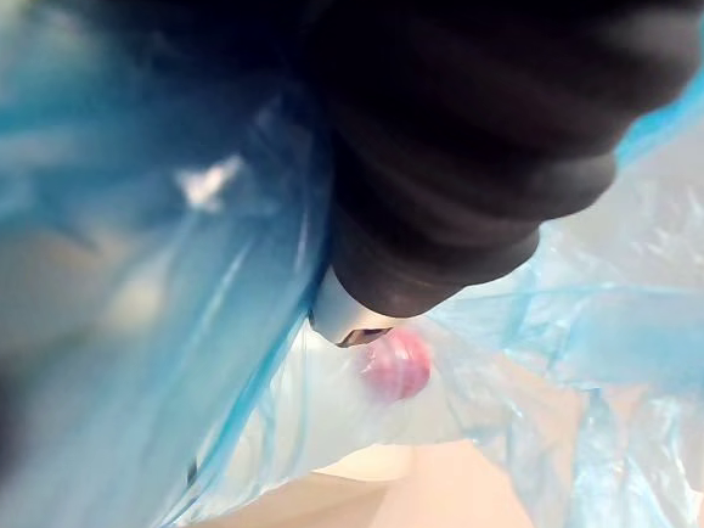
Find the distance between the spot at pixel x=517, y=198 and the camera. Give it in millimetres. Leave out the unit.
72

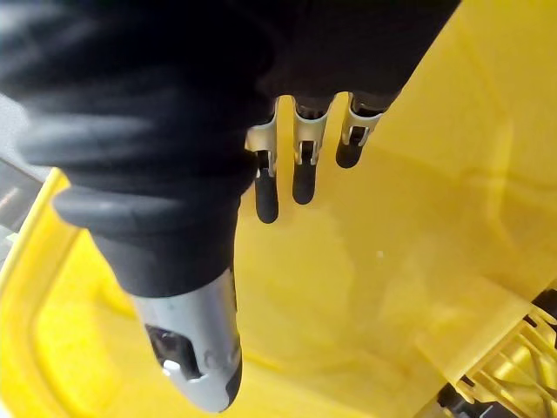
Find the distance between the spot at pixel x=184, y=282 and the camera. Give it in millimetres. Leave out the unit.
62

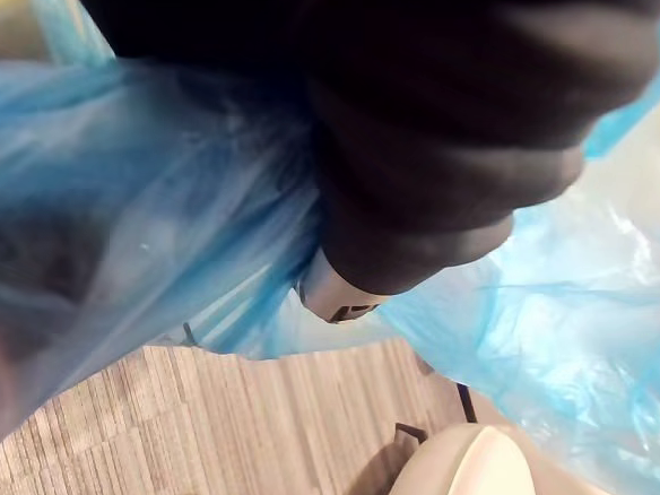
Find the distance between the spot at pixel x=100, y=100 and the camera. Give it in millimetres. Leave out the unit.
89

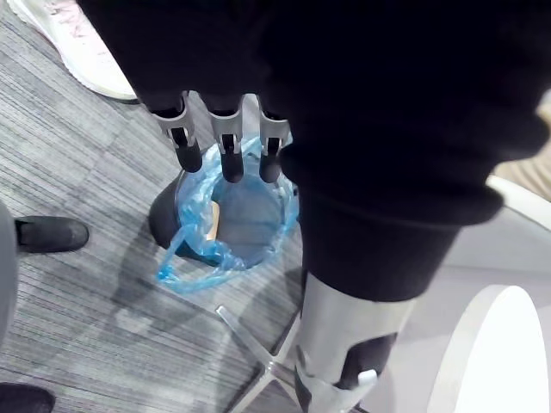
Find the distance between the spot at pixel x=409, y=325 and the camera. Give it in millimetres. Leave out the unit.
929

